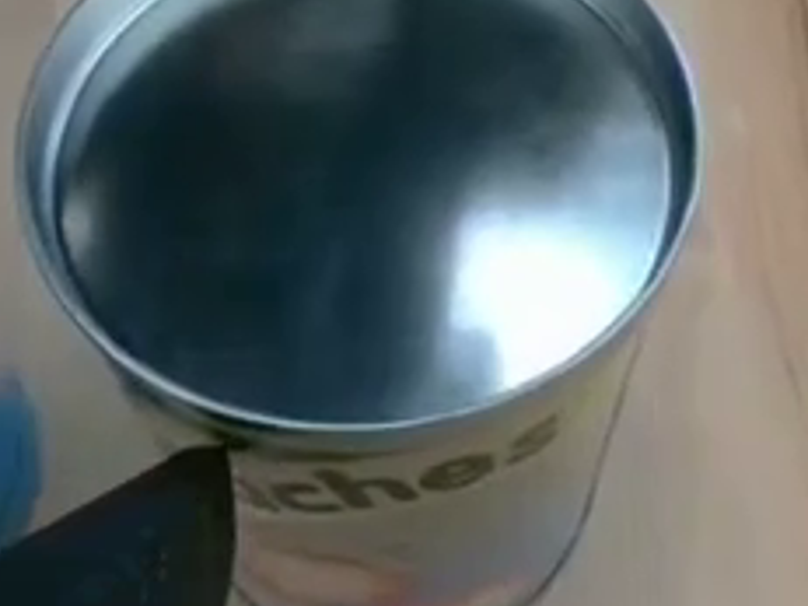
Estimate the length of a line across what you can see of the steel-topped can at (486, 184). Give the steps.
Physical size ≈ 6.0 cm
Edge pixels: (140, 399), (684, 62)
Apparent size = √((684 − 140)² + (399 − 62)²) = 640 px
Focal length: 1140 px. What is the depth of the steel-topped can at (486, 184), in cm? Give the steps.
Distance from the camera = focal length × physical size ÷ apparent size = 1140 × 6.0 ÷ 640 = 10.7 cm
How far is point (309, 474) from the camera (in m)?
0.105
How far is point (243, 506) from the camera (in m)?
0.123
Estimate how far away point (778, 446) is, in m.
0.358
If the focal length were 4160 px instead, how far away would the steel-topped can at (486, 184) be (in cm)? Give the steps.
Distance from the camera = focal length × physical size ÷ apparent size = 4160 × 6.0 ÷ 640 = 39.0 cm
